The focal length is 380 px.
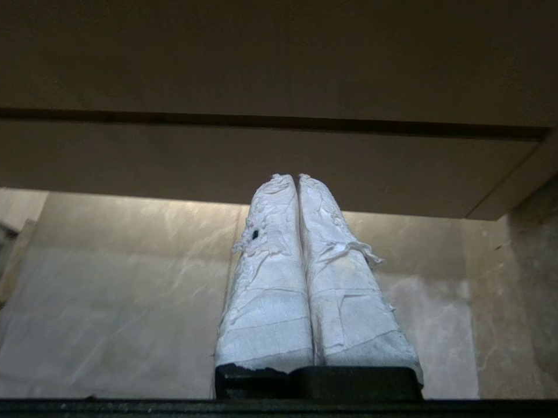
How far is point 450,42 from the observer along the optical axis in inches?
14.87

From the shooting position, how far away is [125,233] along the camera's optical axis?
0.990 metres

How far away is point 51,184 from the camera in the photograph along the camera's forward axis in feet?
2.531

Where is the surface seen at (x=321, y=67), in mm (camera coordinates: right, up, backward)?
(48, 163, -430)

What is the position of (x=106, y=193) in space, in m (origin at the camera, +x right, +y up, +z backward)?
(-0.375, 0.034, -0.790)

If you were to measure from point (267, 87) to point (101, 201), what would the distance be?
0.759 meters

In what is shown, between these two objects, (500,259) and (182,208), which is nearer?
(500,259)

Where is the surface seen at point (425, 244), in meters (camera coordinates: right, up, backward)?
(0.360, -0.087, -0.938)

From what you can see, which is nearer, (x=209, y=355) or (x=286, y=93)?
(x=286, y=93)

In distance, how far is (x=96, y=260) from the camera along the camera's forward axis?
962mm

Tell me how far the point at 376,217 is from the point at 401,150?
42.8 cm

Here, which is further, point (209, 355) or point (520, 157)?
point (209, 355)

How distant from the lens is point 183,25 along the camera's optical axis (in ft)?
1.277

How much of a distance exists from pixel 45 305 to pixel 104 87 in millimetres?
692

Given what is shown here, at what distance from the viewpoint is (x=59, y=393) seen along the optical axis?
2.680 feet

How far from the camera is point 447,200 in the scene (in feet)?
2.265

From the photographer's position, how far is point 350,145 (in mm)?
564

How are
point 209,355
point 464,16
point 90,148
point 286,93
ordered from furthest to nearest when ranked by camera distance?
1. point 209,355
2. point 90,148
3. point 286,93
4. point 464,16

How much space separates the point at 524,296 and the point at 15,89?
869mm

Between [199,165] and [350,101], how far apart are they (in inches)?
11.72

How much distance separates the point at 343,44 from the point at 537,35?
0.183m

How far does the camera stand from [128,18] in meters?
0.385

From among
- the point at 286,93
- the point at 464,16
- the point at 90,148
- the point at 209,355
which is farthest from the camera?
the point at 209,355
